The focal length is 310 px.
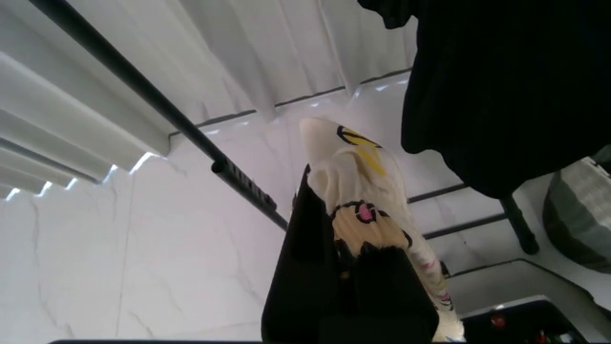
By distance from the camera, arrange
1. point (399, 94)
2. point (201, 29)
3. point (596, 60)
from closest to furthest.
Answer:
1. point (596, 60)
2. point (201, 29)
3. point (399, 94)

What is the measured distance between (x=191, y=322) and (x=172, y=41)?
104.7cm

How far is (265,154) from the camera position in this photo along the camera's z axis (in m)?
1.400

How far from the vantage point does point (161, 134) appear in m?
1.493

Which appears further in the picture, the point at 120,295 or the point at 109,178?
the point at 109,178

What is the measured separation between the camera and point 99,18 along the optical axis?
0.976 m

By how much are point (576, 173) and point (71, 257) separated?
6.164 ft

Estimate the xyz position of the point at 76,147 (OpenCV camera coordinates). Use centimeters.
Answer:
(-98.5, -11.1, 132.9)

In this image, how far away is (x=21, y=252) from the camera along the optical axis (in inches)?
58.25

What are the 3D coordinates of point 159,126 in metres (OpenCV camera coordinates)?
(-0.687, -0.222, 1.473)

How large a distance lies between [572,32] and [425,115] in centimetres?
33.7

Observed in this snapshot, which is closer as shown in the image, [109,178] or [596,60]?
[596,60]

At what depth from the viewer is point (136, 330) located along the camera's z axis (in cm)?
120.8

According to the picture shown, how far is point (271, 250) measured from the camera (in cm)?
121.4

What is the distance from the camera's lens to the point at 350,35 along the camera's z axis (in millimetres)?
1197

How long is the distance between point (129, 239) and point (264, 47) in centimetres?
102.4

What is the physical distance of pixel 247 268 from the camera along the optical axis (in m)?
1.207

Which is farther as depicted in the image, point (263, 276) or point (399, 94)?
point (399, 94)

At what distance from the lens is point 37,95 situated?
106.3 cm

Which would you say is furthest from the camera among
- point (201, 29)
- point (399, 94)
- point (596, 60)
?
point (399, 94)

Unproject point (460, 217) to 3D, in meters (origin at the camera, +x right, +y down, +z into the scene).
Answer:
(0.563, 0.159, 1.106)

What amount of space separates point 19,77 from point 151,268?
32.42 inches

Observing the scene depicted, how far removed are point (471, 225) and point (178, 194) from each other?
121.3 cm
